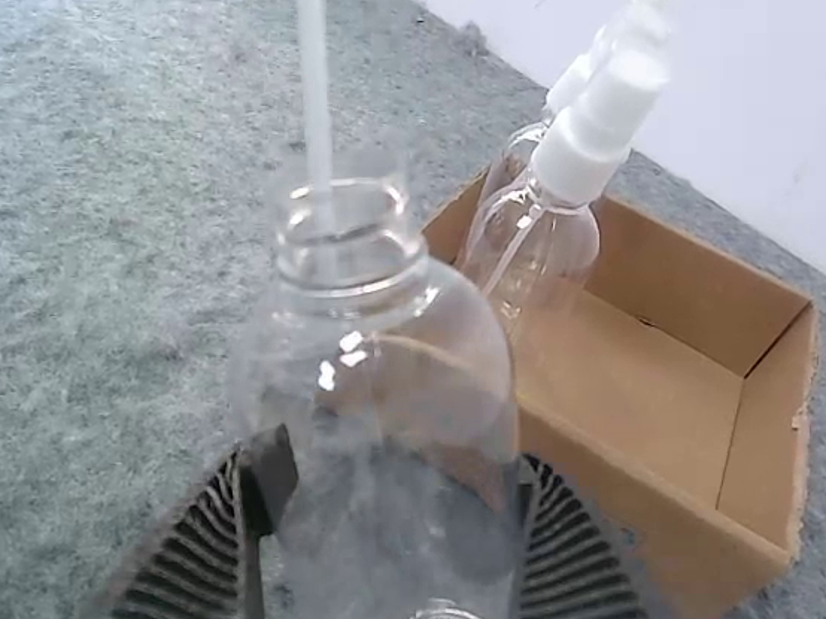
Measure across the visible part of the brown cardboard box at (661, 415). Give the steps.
True span ≈ 11.8 cm
Opposite edges: (546, 355), (803, 491)
Span in the image = √((803 - 546)² + (491 - 355)²) = 291 px
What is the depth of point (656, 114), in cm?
48.6
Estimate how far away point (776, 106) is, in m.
0.43
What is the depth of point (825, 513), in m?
0.28
